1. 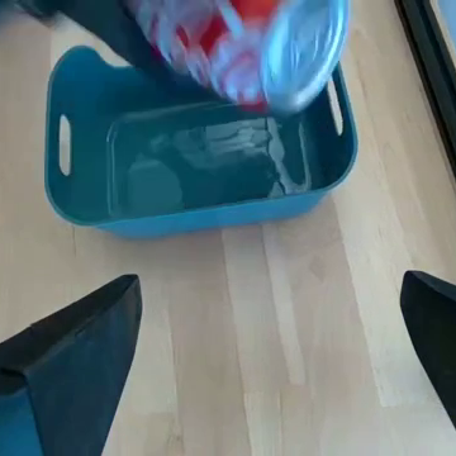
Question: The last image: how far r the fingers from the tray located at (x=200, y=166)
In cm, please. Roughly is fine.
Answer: 26 centimetres

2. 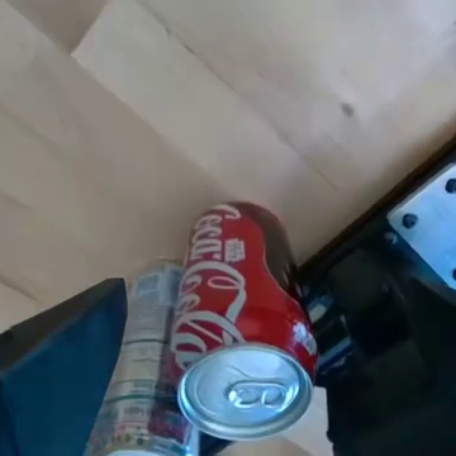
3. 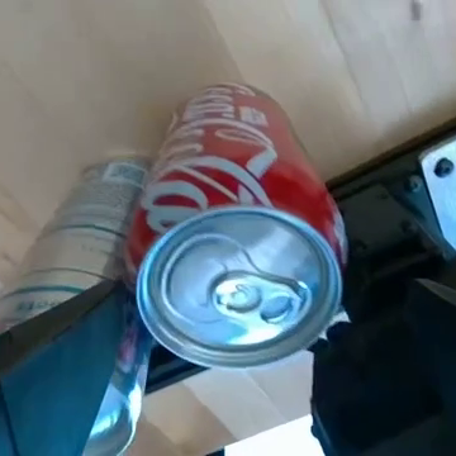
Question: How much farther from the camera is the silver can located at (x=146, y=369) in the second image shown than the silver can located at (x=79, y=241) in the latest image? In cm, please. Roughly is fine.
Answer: 6 centimetres

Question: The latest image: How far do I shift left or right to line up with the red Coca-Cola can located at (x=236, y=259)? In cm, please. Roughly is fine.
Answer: left: 1 centimetre

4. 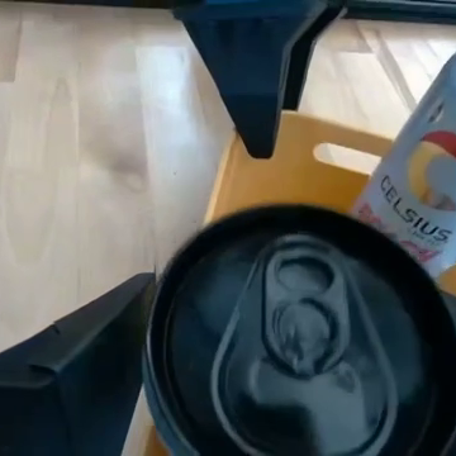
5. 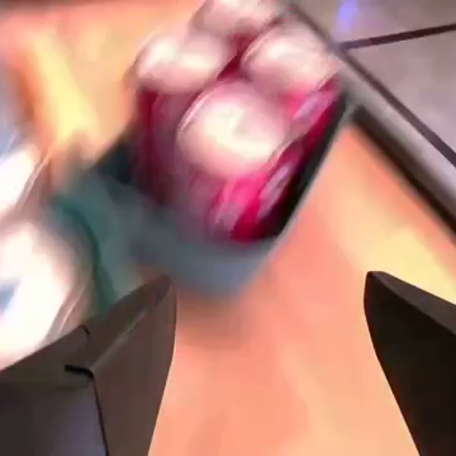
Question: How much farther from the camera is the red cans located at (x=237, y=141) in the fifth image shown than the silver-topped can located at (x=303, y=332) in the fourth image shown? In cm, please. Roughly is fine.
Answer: 12 centimetres

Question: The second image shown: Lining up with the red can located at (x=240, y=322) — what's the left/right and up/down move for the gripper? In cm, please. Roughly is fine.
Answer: left: 1 centimetre, down: 4 centimetres

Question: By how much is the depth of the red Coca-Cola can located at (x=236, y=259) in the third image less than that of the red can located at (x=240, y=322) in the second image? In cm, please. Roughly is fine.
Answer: 6 centimetres

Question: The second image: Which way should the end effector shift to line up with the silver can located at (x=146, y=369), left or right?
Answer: left

